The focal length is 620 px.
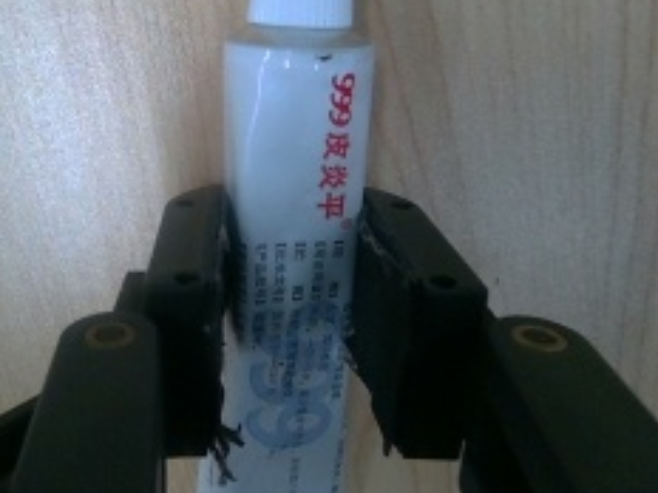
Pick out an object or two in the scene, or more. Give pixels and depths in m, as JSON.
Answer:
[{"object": "white ointment tube", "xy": [302, 171], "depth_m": 0.079}]

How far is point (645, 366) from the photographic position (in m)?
0.132

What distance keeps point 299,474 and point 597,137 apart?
0.248 feet

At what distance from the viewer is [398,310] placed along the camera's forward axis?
0.257 ft

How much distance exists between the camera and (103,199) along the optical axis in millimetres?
104

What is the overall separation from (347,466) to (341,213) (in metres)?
0.071

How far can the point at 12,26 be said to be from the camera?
9.2 centimetres

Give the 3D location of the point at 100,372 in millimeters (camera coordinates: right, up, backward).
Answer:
(-24, -13, -62)

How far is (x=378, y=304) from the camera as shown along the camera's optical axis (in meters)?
0.083

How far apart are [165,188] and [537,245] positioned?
2.67 inches

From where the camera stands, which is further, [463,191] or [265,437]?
[463,191]

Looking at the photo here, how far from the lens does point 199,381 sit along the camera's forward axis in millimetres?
75

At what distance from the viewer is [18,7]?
0.091 meters

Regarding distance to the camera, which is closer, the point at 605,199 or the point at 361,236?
the point at 361,236

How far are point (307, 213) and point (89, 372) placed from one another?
34 mm

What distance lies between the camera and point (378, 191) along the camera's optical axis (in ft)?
0.361

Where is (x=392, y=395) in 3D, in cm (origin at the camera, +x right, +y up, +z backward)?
(0.8, -1.8, -8.0)

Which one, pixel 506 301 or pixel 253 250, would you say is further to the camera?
pixel 506 301
